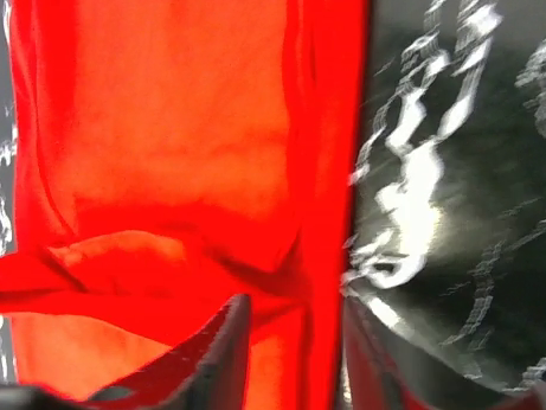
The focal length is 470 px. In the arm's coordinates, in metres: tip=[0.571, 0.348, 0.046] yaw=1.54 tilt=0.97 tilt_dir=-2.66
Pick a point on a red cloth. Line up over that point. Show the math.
Red cloth: pixel (186, 84)
Spot straight below the gripper: (338, 292)
Error right in the picture ≈ -0.070 m
Error up in the picture ≈ 0.084 m
Picture right, in the arm's axes = (cos(yaw), sin(yaw)) = (cos(1.54), sin(1.54)) = (0.031, 1.000)
Picture up, in the arm's axes = (-sin(yaw), cos(yaw)) = (-1.000, 0.031)
Move = error right × picture right + error up × picture up = -0.070 × (0.031, 1.000) + 0.084 × (-1.000, 0.031) = (-0.086, -0.067) m
New position = tip + move = (0.571, 0.348) + (-0.086, -0.067) = (0.485, 0.281) m
Length of the move = √((-0.086)² + (-0.067)²) = 0.109 m
Lined up to begin with (within 0.02 m)? 0.109 ≥ 0.02, so no
